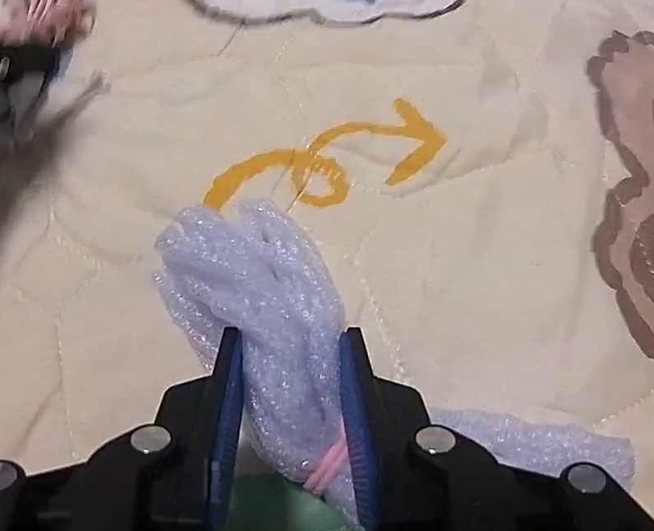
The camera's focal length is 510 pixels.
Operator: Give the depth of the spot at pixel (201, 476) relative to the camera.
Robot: 0.07 m
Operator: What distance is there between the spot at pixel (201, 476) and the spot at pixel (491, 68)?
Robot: 0.18 m
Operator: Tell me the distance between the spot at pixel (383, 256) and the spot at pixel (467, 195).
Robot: 0.04 m
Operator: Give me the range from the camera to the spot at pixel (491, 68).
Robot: 0.19 m
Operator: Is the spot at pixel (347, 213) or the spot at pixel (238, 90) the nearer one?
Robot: The spot at pixel (347, 213)
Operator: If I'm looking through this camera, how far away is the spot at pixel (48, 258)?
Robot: 0.15 m
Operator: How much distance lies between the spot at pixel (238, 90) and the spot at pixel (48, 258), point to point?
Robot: 0.10 m
